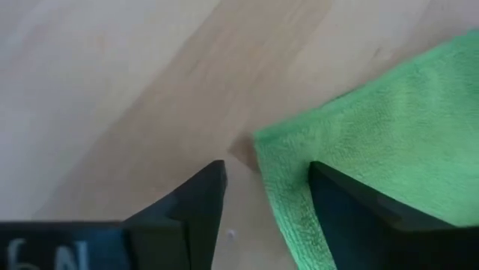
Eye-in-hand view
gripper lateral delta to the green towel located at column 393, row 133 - 7.1 cm to the right.
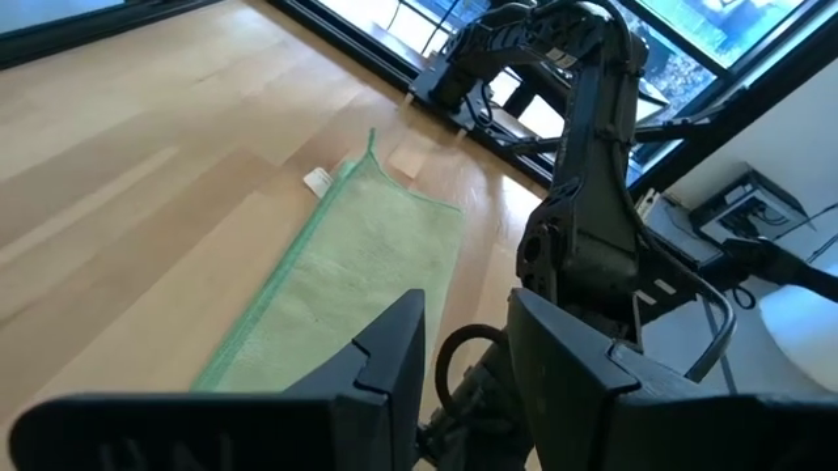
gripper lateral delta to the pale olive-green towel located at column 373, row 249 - 6.7 cm to the left.
